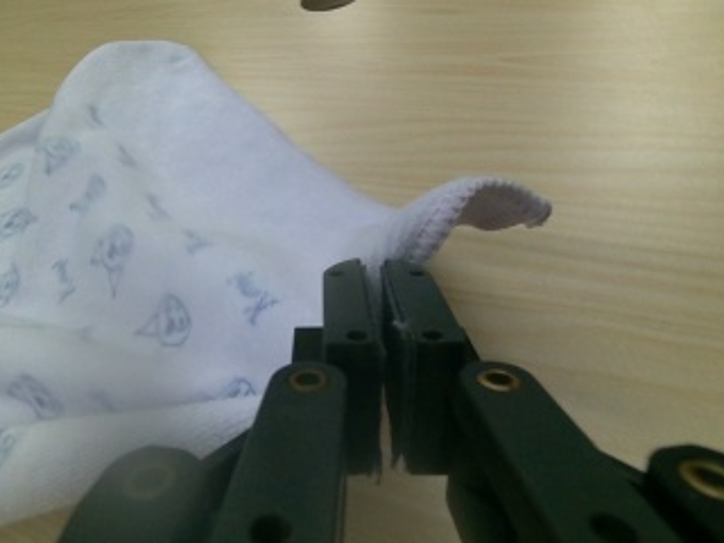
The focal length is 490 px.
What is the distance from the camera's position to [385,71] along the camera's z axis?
28.9 centimetres

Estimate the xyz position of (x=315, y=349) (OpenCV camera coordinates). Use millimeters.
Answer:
(-8, 14, 88)

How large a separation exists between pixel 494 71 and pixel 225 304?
19.1 cm

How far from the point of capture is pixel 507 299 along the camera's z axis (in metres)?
0.182

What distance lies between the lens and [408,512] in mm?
144

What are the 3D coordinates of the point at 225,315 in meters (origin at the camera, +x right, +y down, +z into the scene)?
(-0.053, 0.017, 0.188)

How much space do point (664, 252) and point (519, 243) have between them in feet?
0.161

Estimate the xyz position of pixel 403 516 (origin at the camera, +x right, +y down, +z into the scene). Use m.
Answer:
(0.012, 0.071, 0.143)

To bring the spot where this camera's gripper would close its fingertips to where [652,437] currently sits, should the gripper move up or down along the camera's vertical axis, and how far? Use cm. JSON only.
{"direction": "down", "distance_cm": 4.1}

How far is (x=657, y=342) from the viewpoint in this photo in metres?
0.163

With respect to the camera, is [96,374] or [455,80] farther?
[455,80]

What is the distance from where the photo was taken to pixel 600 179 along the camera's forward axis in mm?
209

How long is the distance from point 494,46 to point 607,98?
7.6 cm

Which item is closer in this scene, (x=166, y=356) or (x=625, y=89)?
(x=166, y=356)

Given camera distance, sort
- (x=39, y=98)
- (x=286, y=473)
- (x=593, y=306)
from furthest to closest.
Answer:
(x=39, y=98)
(x=593, y=306)
(x=286, y=473)

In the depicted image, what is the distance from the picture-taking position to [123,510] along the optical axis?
0.049 meters

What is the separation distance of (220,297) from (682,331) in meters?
0.162

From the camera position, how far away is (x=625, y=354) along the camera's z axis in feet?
0.533

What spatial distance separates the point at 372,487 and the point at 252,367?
58 millimetres

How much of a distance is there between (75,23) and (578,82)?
0.431 m

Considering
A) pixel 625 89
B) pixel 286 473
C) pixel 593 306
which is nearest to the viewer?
pixel 286 473

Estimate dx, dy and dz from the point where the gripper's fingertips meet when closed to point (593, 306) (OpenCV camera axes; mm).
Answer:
(78, 6, 62)

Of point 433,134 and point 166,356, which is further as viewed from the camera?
point 433,134

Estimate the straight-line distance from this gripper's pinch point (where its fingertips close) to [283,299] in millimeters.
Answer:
80

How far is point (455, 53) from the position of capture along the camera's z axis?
0.288 m

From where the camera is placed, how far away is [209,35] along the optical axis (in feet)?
1.189

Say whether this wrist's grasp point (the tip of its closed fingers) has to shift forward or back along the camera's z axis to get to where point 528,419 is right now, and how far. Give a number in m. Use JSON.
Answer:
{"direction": "back", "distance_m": 0.049}
